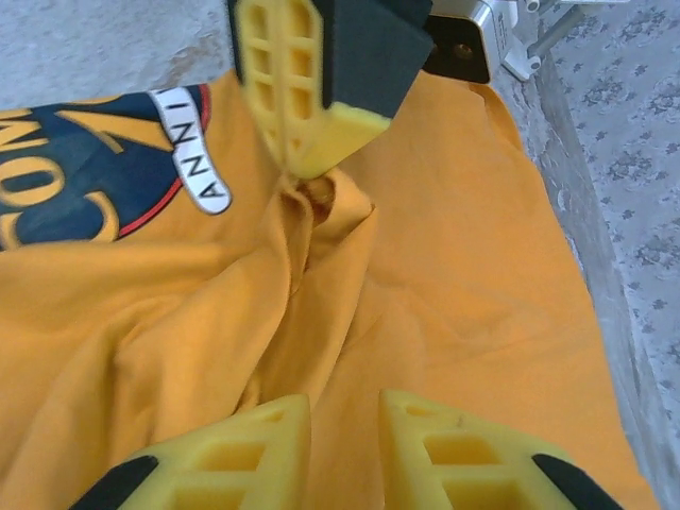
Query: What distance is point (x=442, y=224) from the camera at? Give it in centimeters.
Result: Approximately 30.5 centimeters.
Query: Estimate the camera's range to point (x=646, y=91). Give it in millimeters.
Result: It's roughly 516 millimeters from the lens.
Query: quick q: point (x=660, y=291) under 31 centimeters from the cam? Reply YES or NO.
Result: NO
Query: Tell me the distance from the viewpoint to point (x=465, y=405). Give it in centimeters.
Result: It's roughly 25.9 centimeters from the lens.
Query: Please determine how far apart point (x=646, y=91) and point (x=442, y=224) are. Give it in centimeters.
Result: About 41.6 centimeters.
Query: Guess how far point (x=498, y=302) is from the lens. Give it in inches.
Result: That's 11.9 inches.
